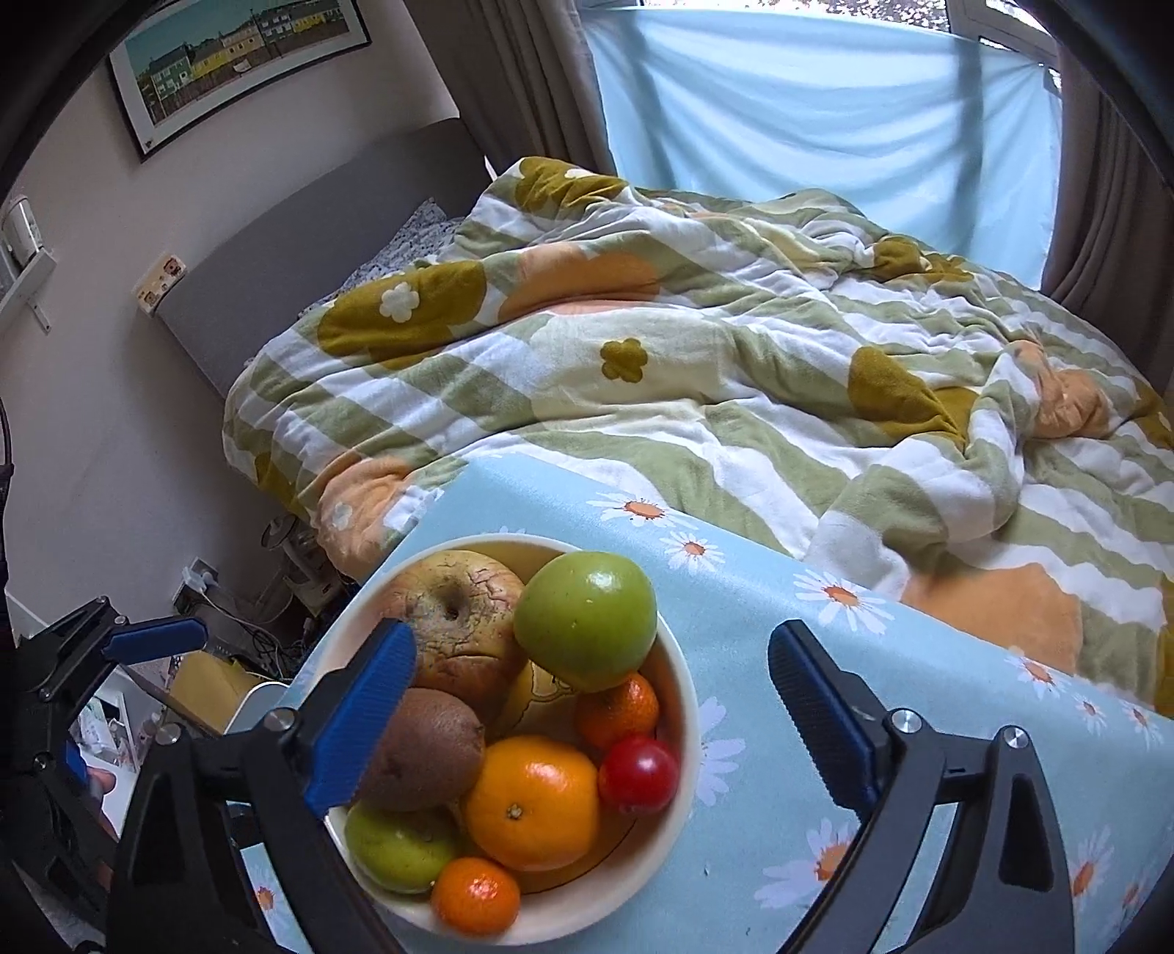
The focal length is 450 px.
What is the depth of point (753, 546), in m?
0.253
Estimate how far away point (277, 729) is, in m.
0.062
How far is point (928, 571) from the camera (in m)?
0.325
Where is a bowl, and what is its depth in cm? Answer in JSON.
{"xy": [637, 846], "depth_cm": 13.4}
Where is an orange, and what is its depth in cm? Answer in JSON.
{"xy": [532, 806], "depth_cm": 12.9}
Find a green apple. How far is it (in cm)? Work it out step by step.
Position in the image: (585, 614)
Endpoints: (530, 579), (647, 652)
Apparent span = √((647 - 530)² + (652 - 579)²) = 138 px
Physical span ≈ 5.1 cm
Distance from the camera = focal length × physical span / apparent span = 450 × 5.1 / 138 = 16.6 cm
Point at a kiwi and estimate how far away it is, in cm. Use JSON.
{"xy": [425, 763], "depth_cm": 12.6}
